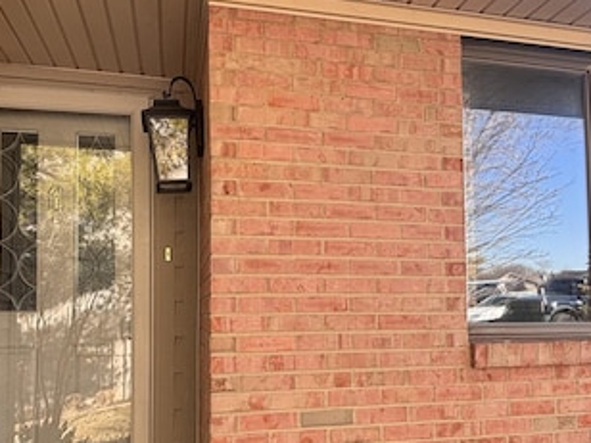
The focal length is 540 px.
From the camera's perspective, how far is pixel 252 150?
2124mm

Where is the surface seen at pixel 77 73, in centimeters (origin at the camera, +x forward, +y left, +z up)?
(296, 114, 76)

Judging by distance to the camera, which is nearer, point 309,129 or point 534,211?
point 309,129

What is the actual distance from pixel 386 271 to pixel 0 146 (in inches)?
84.5

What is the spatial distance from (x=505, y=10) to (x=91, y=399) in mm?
2728

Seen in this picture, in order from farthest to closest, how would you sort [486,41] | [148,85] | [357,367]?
[148,85], [486,41], [357,367]

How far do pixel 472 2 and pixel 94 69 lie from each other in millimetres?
1895

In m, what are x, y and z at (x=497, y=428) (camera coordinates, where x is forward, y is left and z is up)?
(2.18, -0.85, -0.87)

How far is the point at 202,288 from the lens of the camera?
2.44m

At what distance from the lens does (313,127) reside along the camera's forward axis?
221 cm

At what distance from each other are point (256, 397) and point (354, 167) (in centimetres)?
99

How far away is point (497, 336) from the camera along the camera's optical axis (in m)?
2.38

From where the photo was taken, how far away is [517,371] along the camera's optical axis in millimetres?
2242

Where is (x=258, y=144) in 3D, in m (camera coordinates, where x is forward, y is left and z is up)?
(2.13, 0.14, 0.28)

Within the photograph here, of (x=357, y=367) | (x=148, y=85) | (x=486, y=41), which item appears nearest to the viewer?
(x=357, y=367)

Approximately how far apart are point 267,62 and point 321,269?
833 mm

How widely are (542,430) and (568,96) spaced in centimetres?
160

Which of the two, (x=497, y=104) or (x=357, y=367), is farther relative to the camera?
(x=497, y=104)

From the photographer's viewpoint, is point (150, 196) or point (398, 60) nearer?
point (398, 60)

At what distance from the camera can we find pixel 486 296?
8.13 ft

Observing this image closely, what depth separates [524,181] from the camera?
264cm

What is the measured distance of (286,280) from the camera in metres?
2.08

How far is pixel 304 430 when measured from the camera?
2000mm
